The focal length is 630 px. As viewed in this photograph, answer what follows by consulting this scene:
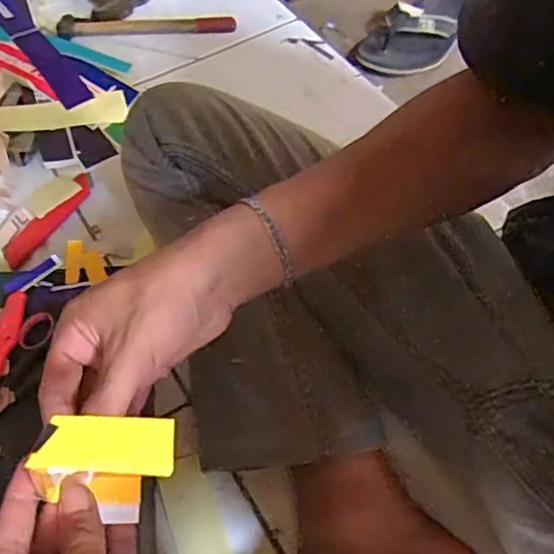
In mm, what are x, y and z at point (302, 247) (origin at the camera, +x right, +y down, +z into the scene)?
(14, -18, 381)

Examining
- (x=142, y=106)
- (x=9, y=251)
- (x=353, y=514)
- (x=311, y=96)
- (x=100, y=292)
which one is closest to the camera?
(x=100, y=292)

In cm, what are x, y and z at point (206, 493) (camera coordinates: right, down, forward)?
(-6.0, 17.8, 52.8)

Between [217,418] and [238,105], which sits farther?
[238,105]

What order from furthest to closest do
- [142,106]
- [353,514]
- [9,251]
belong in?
[9,251] → [142,106] → [353,514]

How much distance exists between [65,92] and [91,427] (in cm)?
59.3

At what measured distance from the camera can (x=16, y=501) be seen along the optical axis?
0.292 m

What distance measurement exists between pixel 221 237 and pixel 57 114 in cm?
44.9

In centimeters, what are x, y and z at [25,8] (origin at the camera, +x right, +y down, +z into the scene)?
(-34.0, -36.6, 80.5)

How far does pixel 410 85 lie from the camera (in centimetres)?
97.1

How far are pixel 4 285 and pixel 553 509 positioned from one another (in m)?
0.383

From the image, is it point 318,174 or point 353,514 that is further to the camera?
point 353,514

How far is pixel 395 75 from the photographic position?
3.189 ft

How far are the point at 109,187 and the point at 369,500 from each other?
41.0cm

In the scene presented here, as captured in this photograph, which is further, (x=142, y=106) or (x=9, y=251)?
(x=9, y=251)

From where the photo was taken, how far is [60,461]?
220 mm

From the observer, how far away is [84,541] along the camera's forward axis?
0.277m

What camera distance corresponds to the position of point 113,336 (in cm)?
32.5

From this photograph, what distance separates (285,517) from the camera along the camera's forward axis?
1.722 ft

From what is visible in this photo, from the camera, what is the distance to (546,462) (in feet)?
1.267

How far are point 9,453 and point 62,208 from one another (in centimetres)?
32.1

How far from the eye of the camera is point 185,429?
559mm

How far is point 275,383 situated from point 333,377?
0.047 m
